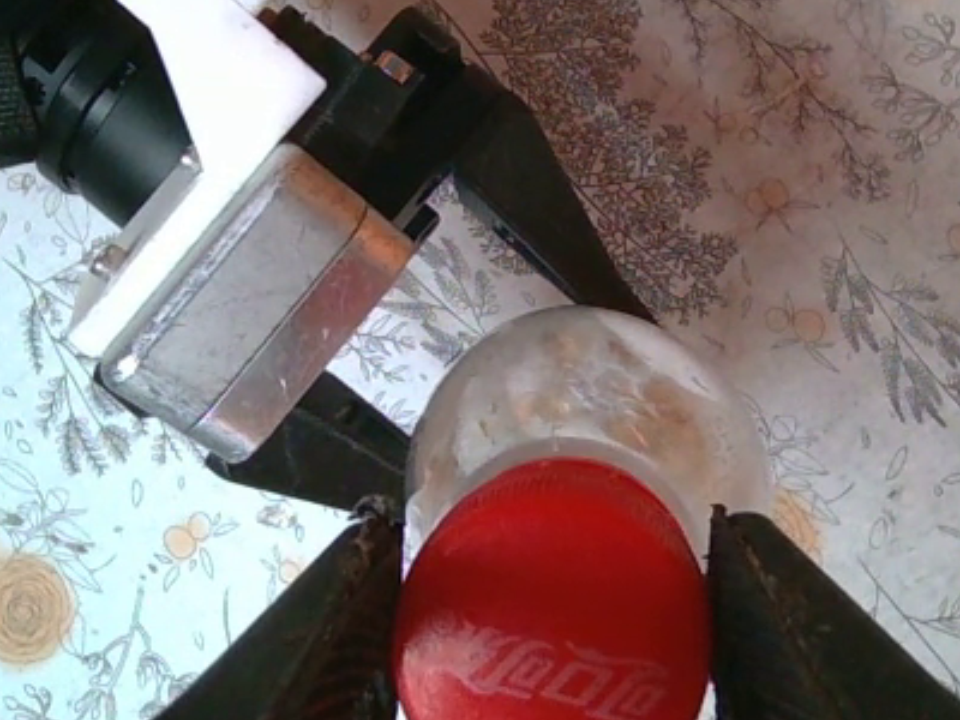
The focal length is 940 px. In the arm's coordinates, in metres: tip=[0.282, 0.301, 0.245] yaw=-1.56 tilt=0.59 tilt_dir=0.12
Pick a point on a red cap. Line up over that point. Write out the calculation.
Red cap: pixel (553, 613)
Spot straight below the gripper: (558, 561)
Error right in the picture ≈ 0.000 m
Error up in the picture ≈ -0.002 m
Picture right, in the arm's axes = (cos(yaw), sin(yaw)) = (cos(-1.56), sin(-1.56)) = (0.011, -1.000)
Picture up, in the arm's axes = (-sin(yaw), cos(yaw)) = (1.000, 0.011)
Move = error right × picture right + error up × picture up = 0.000 × (0.011, -1.000) + (-0.002) × (1.000, 0.011) = (-0.002, 0.000) m
Goal = tip + move = (0.282, 0.301) + (-0.002, 0.000) = (0.280, 0.301) m
Length of the move = √((-0.002)² + 0.000²) = 0.002 m
Already lined up (within 0.02 m)? 0.002 < 0.02, so yes
